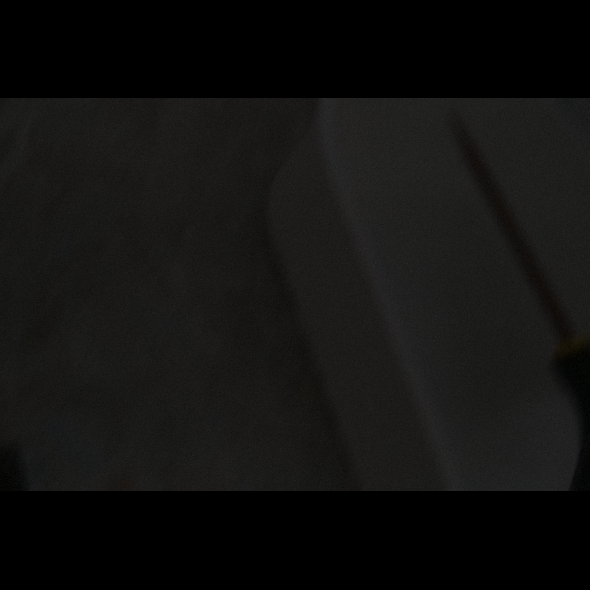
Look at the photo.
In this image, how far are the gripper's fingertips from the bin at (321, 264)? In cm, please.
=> around 11.2 cm
